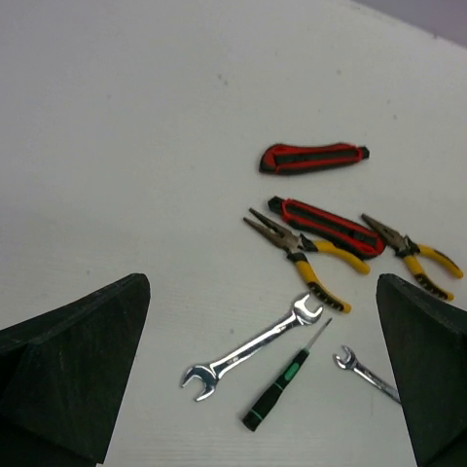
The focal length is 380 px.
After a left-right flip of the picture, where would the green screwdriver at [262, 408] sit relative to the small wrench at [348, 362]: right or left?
right

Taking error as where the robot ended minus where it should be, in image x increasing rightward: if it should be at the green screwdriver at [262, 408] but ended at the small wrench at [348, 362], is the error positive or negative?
positive

